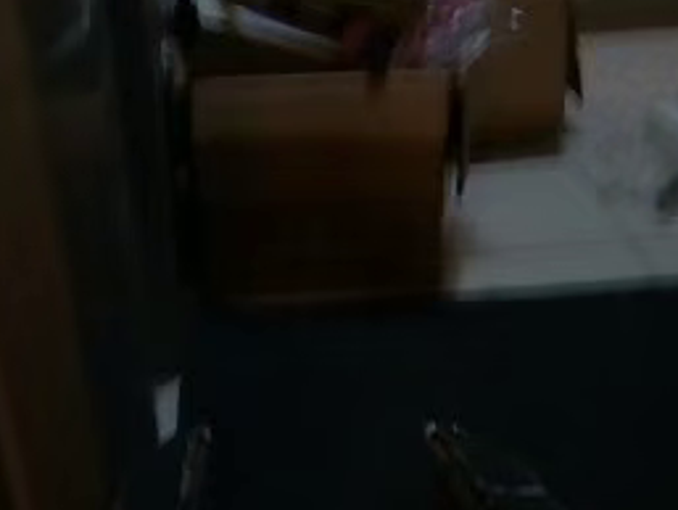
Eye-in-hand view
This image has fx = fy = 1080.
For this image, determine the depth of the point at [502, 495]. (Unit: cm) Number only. 8.9
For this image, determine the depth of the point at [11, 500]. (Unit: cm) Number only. 57.8
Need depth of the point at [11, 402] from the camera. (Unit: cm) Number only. 54.9
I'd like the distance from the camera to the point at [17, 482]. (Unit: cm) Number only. 57.4
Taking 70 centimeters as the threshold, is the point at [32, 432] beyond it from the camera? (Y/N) N
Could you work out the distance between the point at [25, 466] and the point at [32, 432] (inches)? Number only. 1.0
